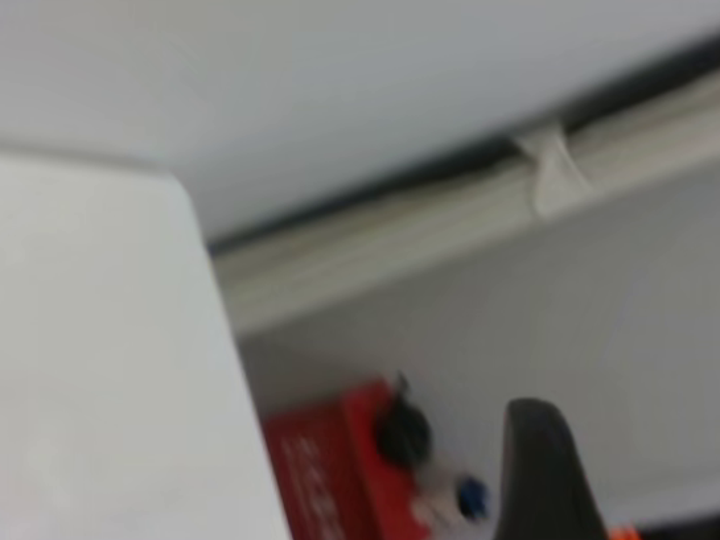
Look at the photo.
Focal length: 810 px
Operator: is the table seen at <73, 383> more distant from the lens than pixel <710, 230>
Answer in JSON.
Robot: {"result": false}
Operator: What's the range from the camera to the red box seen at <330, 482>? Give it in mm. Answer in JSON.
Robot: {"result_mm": 1714}
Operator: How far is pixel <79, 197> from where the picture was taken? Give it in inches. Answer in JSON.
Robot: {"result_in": 33.5}
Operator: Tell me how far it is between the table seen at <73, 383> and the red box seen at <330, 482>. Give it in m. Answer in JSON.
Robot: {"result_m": 1.030}
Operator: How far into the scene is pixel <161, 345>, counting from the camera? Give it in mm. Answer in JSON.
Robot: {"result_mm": 893}
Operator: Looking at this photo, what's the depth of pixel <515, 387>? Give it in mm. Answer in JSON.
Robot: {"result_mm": 1725}
